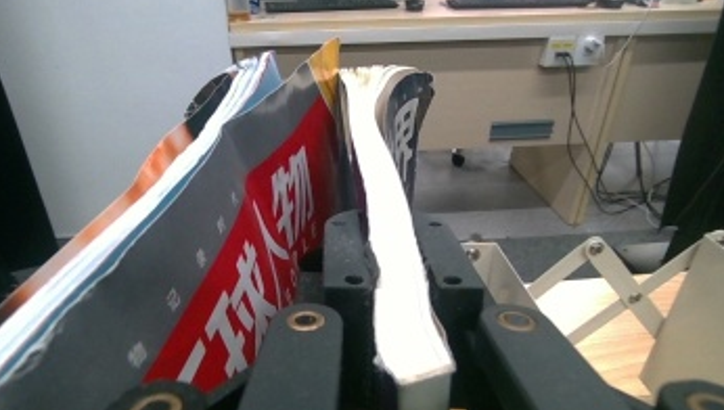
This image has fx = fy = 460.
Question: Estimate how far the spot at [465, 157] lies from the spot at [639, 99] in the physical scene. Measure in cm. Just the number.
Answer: 88

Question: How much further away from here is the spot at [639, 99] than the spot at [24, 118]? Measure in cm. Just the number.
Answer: 23

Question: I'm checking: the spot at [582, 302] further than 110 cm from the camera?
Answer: no

